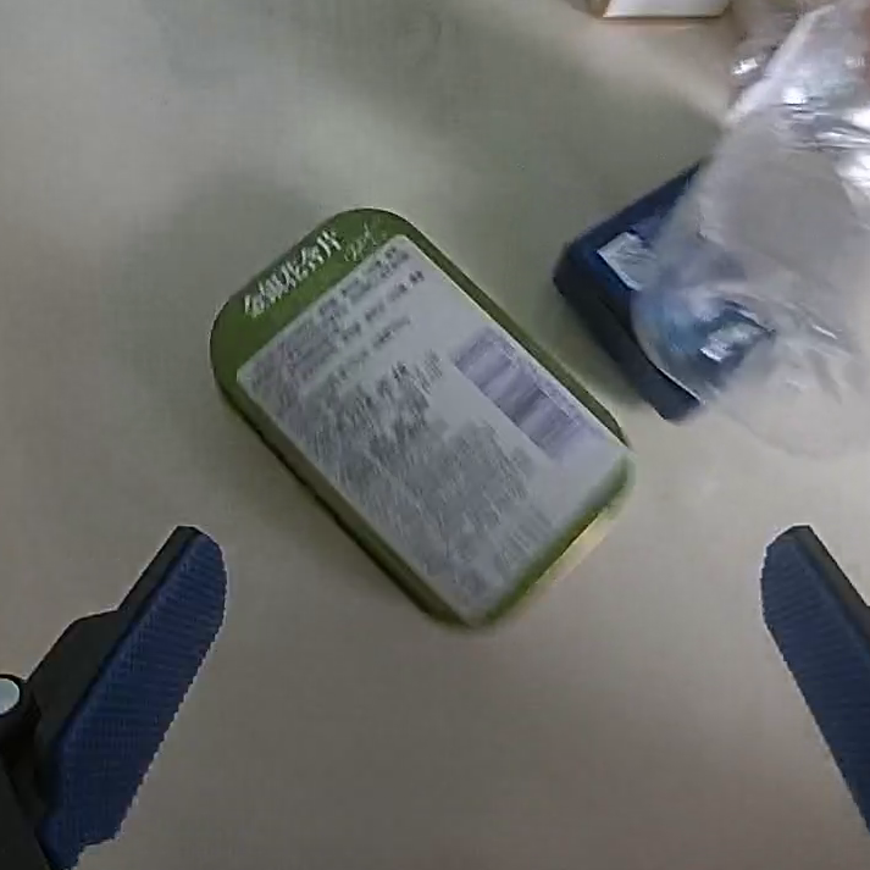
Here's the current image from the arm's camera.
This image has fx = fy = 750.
As the image shows it, is the dark blue box located at <613, 283> left or right of the green tin located at <417, 411>?
right

Hey, quick question: would the green tin located at <417, 411> be too wide for the gripper if the fingers open to 0.1 m? (Y/N)
N

